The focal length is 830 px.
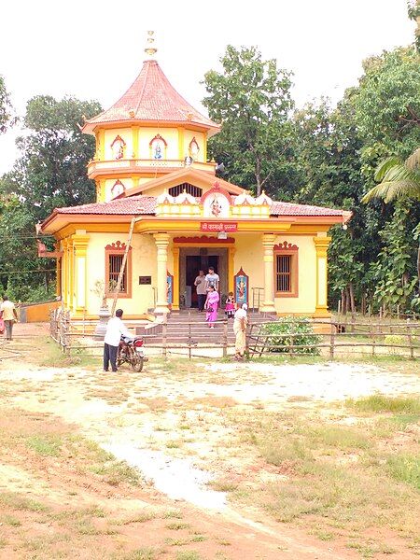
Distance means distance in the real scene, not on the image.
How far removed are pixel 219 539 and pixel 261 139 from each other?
117 feet

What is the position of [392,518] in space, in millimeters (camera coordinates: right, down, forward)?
(1764, 2306, 8070)

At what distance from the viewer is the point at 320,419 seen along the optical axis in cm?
1263

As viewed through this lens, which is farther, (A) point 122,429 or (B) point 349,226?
(B) point 349,226

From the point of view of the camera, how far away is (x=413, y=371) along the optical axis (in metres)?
18.4

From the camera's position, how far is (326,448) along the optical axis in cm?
1078

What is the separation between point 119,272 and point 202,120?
28.5ft

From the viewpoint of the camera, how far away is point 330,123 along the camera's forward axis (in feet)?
130

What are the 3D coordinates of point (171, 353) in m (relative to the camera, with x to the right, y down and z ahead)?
(-0.98, 1.86, 21.17)

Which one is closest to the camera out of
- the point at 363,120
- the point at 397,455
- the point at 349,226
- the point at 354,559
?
the point at 354,559

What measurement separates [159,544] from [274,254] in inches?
870

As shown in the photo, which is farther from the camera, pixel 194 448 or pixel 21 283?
pixel 21 283

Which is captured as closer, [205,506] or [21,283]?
[205,506]

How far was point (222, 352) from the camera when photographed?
2167 centimetres

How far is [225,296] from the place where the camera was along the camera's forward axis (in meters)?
29.2

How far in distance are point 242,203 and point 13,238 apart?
19924 millimetres

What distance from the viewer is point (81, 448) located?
10648 millimetres

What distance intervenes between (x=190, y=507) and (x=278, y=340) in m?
12.6

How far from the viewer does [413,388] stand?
15.8 metres

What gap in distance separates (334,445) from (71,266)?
21059mm

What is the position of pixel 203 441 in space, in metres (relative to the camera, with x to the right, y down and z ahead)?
(-0.08, 2.17, 11.23)

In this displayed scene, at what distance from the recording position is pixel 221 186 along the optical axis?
29125 millimetres

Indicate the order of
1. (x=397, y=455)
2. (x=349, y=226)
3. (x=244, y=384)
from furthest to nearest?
(x=349, y=226) → (x=244, y=384) → (x=397, y=455)
